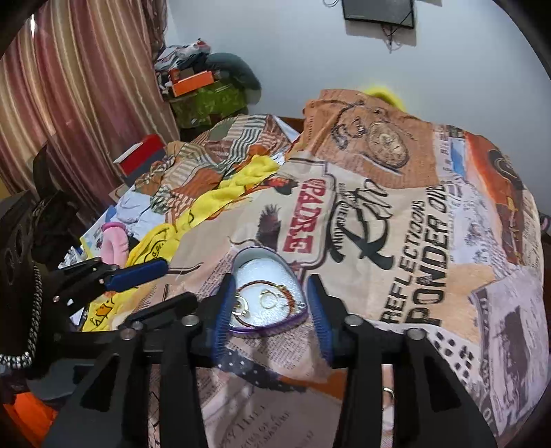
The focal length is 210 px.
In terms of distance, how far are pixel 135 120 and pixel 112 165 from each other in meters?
0.400

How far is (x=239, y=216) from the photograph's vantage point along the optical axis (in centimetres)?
30.4

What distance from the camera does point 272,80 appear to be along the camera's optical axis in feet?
4.268

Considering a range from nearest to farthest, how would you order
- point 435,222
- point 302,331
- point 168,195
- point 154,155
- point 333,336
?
point 333,336 → point 302,331 → point 435,222 → point 168,195 → point 154,155

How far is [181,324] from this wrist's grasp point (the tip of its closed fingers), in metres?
0.066

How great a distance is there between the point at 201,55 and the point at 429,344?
165.7 centimetres

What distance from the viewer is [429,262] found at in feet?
0.700

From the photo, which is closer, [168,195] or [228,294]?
[228,294]

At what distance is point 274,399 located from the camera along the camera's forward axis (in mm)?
138

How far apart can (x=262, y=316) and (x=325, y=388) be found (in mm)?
95

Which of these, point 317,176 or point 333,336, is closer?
point 333,336

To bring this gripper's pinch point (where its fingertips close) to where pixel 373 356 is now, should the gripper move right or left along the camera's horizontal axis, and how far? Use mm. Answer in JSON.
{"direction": "right", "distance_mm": 33}

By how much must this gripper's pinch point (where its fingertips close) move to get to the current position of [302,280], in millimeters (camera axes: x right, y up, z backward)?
(40, -27, -121)

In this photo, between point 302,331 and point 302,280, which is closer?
point 302,331

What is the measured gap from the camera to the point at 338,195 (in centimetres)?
31.3

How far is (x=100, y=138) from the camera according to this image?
3.619 ft

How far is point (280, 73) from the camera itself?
123.0cm

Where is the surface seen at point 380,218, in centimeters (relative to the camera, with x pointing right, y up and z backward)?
(15.9, 1.3, -27.2)

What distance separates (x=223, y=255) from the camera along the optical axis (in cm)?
26.9

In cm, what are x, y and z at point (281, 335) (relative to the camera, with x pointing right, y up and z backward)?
(1.3, -11.4, -20.6)

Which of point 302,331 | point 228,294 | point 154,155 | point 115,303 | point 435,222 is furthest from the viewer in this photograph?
point 154,155

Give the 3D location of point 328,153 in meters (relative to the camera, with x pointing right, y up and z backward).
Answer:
(0.139, 0.174, -0.463)

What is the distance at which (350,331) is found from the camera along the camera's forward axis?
0.221ft

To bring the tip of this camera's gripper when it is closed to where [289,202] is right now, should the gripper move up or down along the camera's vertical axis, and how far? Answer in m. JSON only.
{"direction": "up", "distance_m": 0.074}

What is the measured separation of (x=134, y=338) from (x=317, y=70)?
5.010 feet

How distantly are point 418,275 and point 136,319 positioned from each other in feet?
0.936

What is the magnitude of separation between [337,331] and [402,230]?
238 millimetres
